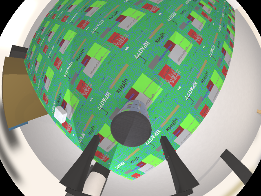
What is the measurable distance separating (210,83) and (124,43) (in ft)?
1.003

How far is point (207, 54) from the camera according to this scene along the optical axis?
0.653 ft

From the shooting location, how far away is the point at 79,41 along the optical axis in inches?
9.56

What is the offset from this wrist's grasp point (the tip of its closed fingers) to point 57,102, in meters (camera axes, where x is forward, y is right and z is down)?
(0.169, -0.302, -0.040)

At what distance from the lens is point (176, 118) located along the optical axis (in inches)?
9.42

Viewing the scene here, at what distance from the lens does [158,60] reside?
225mm

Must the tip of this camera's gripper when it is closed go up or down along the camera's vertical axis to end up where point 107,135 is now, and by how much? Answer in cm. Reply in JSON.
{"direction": "down", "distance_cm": 6.7}

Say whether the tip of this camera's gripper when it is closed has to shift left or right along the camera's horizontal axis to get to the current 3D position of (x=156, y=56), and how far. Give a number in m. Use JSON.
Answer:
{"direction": "right", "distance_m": 0.072}

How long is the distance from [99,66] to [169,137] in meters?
0.308

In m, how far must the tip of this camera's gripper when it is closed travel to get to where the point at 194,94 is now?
0.233

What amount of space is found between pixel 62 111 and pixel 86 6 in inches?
18.67

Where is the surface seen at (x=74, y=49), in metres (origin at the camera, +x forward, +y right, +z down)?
(0.249, -0.204, -0.176)

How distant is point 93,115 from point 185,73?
0.313 meters

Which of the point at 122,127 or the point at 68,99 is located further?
the point at 68,99

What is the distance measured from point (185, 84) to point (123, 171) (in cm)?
40.0

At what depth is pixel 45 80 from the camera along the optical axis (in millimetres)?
283

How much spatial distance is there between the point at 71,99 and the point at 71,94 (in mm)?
19

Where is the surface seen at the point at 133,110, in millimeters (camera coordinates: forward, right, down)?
(133, 5, 19)

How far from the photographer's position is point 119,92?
0.816 ft

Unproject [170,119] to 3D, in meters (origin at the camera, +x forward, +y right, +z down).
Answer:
(0.242, 0.118, 0.064)

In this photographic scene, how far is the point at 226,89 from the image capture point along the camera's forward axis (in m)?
0.716

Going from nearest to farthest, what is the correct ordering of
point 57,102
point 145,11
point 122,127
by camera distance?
point 122,127, point 145,11, point 57,102

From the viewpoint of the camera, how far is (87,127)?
0.911 feet

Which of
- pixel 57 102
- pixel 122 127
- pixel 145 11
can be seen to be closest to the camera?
pixel 122 127

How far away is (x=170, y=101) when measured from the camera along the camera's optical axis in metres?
0.236

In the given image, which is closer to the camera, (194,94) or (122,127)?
(122,127)
